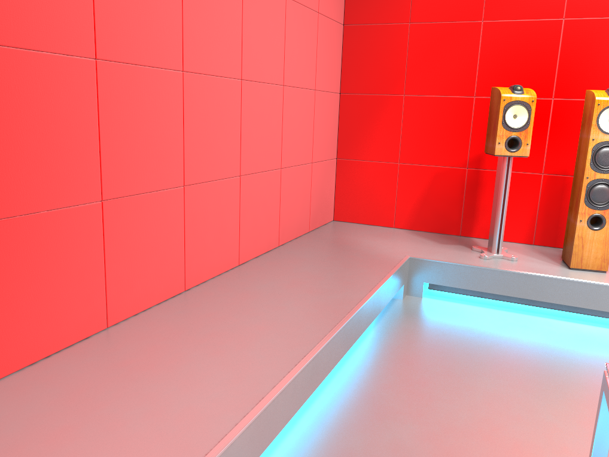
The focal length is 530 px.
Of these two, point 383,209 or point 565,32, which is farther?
point 383,209

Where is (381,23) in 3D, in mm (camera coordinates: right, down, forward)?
(561, -1499, 3870)

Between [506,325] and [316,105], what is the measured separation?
6.21 feet

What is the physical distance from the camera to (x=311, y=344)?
199 cm

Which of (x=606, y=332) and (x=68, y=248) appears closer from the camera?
(x=68, y=248)

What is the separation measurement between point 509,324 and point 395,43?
2145mm

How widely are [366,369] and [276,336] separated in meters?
0.53

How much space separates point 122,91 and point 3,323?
0.91m

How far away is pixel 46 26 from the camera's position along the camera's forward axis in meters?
1.65

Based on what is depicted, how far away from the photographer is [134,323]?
2.12m

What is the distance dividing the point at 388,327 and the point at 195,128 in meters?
1.42

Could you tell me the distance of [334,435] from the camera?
1852 mm

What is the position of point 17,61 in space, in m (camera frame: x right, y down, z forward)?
(-0.85, -0.49, 1.57)

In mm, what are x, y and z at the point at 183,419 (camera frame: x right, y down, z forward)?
(-338, 531, 1480)

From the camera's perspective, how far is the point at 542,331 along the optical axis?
2845 mm

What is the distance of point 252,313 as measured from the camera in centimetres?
227

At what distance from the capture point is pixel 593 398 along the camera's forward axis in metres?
2.18

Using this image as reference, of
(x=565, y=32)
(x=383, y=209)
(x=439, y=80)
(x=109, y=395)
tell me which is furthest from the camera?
(x=383, y=209)

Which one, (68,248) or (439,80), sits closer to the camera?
(68,248)

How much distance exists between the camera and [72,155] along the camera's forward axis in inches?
70.8

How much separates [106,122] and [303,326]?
1.08 metres

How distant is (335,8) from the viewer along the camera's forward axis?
3.80 m

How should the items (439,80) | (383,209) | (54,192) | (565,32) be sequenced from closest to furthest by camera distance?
(54,192)
(565,32)
(439,80)
(383,209)
